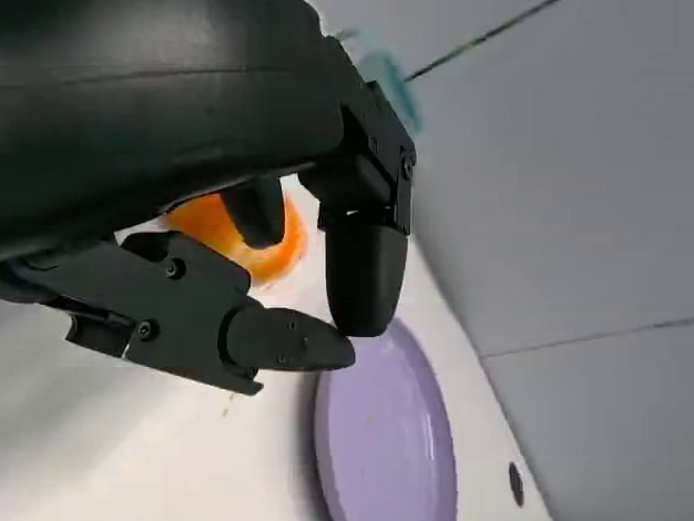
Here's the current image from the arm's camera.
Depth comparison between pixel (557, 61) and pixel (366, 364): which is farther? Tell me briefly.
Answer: That's pixel (557, 61).
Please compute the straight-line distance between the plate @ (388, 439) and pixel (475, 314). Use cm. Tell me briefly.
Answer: Roughly 27.4 cm.
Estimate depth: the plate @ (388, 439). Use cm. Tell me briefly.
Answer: It's about 32.9 cm away.
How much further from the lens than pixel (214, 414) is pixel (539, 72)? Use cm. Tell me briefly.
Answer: Around 20.3 cm deeper.
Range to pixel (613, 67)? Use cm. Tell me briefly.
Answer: Close to 39.4 cm.
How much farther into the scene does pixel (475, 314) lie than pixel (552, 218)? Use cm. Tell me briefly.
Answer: Roughly 8.2 cm.
